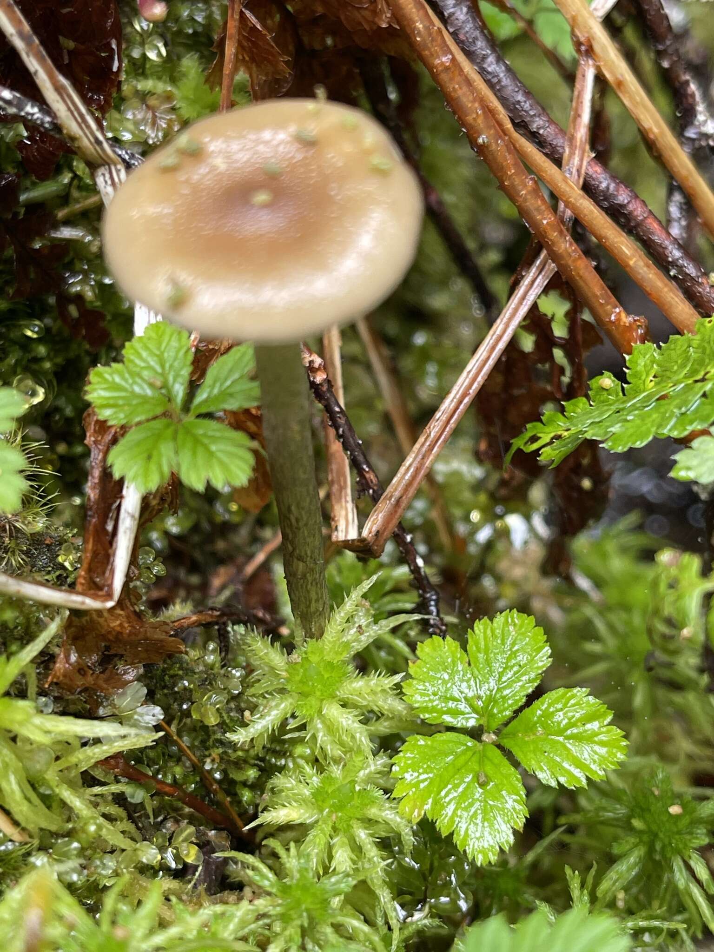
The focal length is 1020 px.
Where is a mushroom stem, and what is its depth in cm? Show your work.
Position in the image: (295, 481)
Opposite edges: (278, 347), (315, 635)
Size in pixels = sqrt((315 - 278)^2 + (635 - 347)^2) = 290 px
True size: about 3.4 cm
Depth = focal length * true size / size in pixels = 1020 * 3.4 / 290 = 12.0 cm
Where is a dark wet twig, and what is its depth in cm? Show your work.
Position in the image: (371, 482)
Opposite edges: (303, 345), (446, 630)
Size in pixels = sqrt((446 - 303)^2 + (630 - 345)^2) = 319 px
True size: about 4.2 cm
Depth = focal length * true size / size in pixels = 1020 * 4.2 / 319 = 13.4 cm
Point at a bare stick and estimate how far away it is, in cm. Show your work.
Position in the image: (492, 339)
Opposite edges: (378, 552), (591, 61)
Size in pixels = sqrt((591 - 378)^2 + (552 - 61)^2) = 535 px
True size: about 7.1 cm
Depth = focal length * true size / size in pixels = 1020 * 7.1 / 535 = 13.5 cm
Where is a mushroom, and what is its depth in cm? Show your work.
Position in the image: (270, 266)
Opposite edges: (259, 106), (305, 631)
Size in pixels = sqrt((305 - 259)^2 + (631 - 106)^2) = 527 px
True size: about 5.0 cm
Depth = focal length * true size / size in pixels = 1020 * 5.0 / 527 = 9.7 cm
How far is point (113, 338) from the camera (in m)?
0.15
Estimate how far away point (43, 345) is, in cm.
14.7
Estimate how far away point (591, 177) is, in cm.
13.3
